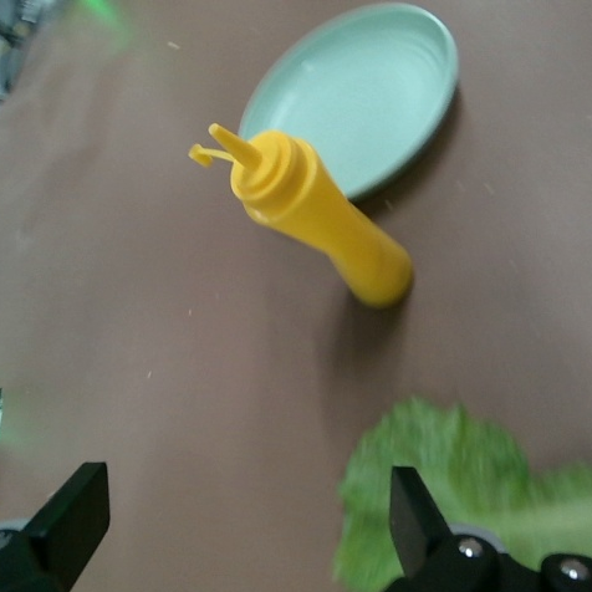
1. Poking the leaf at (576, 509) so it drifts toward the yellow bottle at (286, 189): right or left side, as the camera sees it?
Right.
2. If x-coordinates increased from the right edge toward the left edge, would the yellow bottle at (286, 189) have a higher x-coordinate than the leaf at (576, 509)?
Yes.
